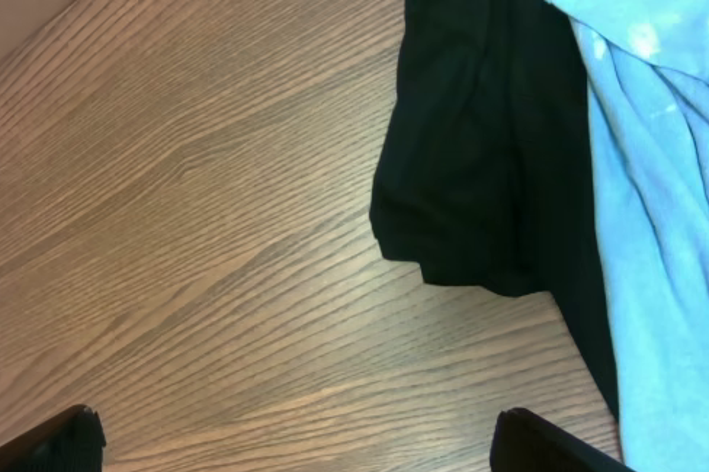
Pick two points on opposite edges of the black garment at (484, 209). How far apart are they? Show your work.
True span: about 13.2 cm
Edge pixels: (373, 221), (592, 199)
Span in the image = sqrt((592 - 373)^2 + (221 - 199)^2) = 220 px
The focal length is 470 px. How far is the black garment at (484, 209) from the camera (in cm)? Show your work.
Distance = focal length * true span / span in the image = 470 * 13.2 / 220 = 28.2 cm
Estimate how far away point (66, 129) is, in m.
0.410
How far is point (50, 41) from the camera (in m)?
0.403
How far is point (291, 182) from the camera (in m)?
0.354
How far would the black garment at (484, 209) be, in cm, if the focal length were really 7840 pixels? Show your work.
Distance = focal length * true span / span in the image = 7840 * 13.2 / 220 = 470.4 cm
